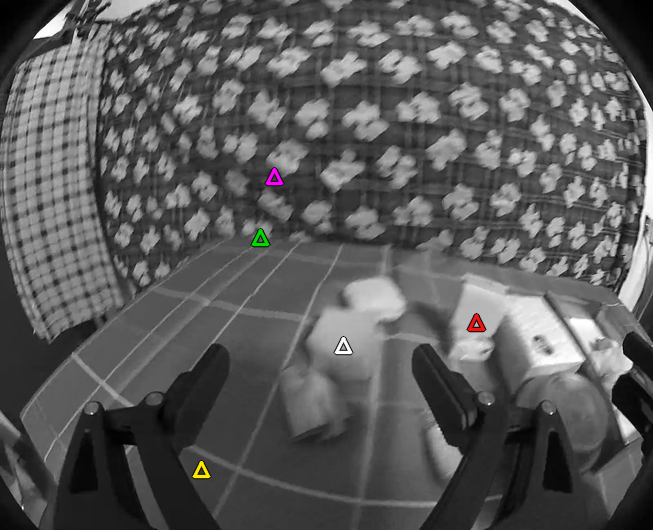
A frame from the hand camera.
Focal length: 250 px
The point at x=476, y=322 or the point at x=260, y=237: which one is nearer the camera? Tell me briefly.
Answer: The point at x=476, y=322 is the nearer one.
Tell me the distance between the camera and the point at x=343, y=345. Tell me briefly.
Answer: About 0.213 meters from the camera.
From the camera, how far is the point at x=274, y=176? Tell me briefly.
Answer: Its depth is about 0.464 meters.
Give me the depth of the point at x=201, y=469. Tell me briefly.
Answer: That's 0.129 meters.
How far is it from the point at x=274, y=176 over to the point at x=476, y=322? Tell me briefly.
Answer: Roughly 0.431 meters in a straight line.
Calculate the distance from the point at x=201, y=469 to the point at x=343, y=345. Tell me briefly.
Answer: About 0.161 meters apart.
